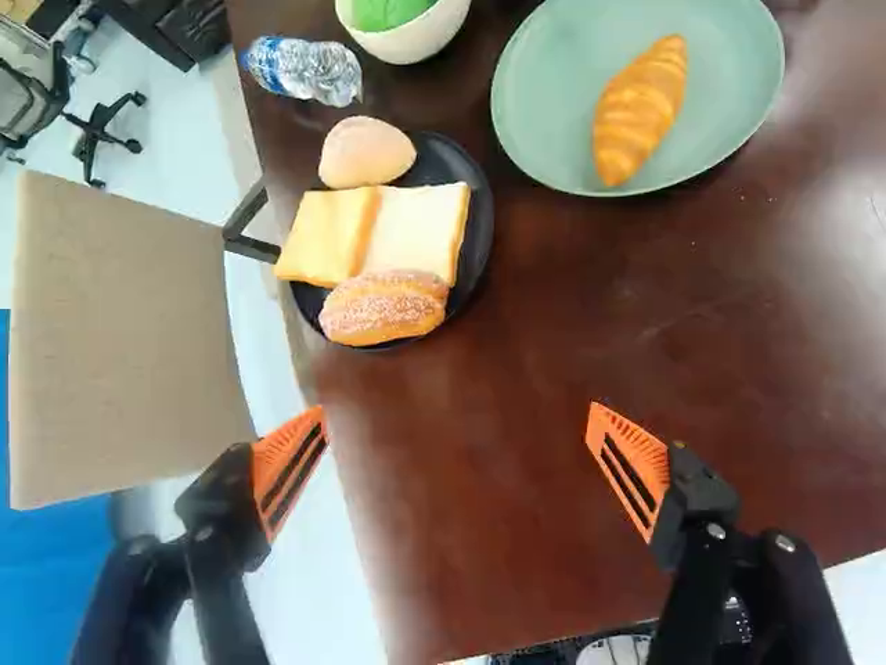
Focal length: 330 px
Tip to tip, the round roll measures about 9.8 centimetres.
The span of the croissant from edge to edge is 6.8 centimetres.
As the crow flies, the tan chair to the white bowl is 55.2 centimetres.
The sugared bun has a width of 6.1 centimetres.
